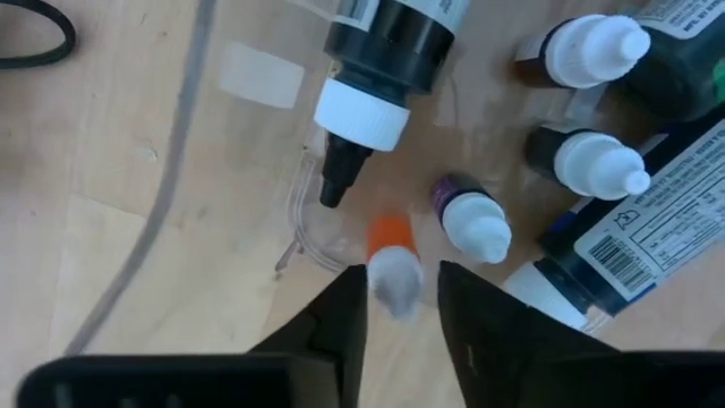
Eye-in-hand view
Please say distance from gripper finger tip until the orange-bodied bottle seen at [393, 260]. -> 0.4 centimetres
